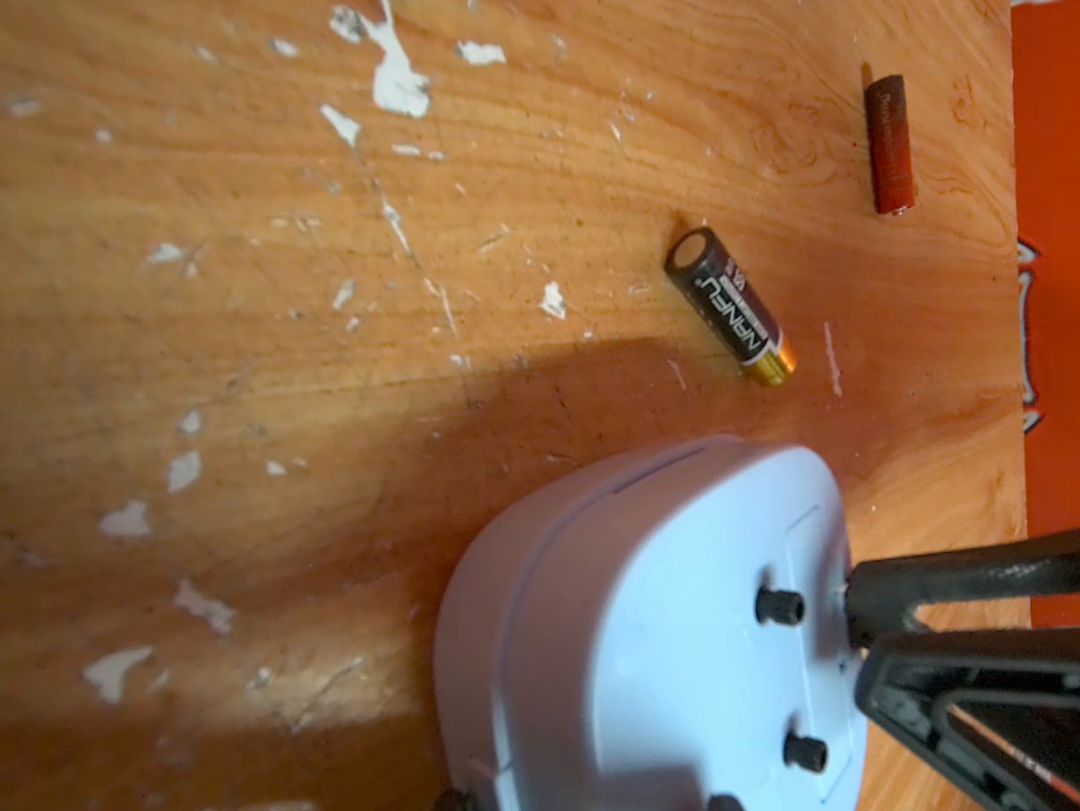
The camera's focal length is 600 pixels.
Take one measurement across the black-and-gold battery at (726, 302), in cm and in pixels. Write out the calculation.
True size: about 5.0 cm
Opposite edges: (679, 237), (784, 382)
Apparent size = sqrt((784 - 679)^2 + (382 - 237)^2) = 179 px
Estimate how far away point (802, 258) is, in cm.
20.6
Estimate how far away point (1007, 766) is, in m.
0.125
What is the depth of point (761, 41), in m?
0.186
